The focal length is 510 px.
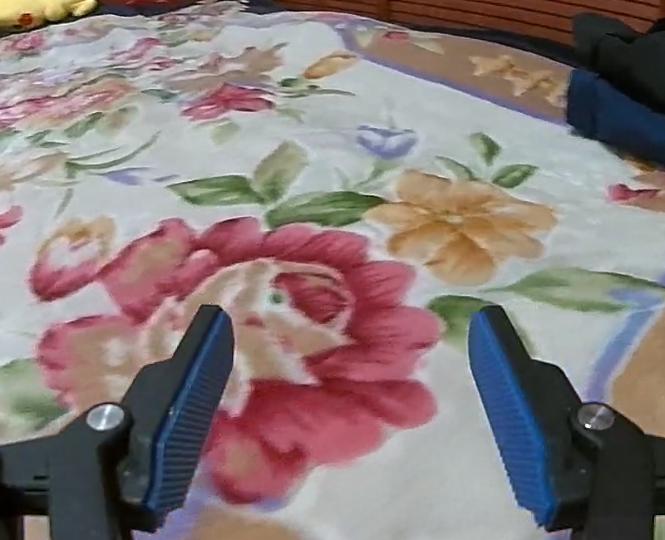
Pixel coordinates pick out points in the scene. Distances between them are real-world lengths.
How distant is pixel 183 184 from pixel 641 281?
0.421 m

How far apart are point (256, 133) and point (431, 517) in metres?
0.480

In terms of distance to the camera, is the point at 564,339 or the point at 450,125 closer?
the point at 564,339

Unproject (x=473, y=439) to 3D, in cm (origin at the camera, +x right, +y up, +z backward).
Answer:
(6.8, -8.6, -23.8)

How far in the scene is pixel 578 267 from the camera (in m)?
0.346

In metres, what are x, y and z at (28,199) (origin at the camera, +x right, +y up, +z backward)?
(-0.332, 0.064, -0.485)

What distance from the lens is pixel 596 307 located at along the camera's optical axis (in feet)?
0.978

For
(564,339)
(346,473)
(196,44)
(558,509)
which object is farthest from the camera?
(196,44)

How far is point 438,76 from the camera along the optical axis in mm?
648

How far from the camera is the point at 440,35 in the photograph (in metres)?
0.743

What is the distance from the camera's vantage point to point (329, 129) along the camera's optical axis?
22.68 inches

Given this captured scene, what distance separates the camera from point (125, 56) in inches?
41.56

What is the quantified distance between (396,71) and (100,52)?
879 millimetres

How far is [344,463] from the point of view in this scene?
0.770ft

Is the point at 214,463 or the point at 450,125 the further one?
the point at 450,125

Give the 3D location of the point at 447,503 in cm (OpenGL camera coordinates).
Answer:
(4.8, -10.5, -20.5)

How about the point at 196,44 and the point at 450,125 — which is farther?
the point at 196,44

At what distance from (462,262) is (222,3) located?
144.4 cm

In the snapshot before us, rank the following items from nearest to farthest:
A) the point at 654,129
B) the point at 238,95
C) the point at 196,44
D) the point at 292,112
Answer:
the point at 654,129 → the point at 292,112 → the point at 238,95 → the point at 196,44

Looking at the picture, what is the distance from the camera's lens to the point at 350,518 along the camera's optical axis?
8.12 inches

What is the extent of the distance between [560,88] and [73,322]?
595 millimetres

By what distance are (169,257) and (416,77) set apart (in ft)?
1.449

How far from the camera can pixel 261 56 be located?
83.4 cm
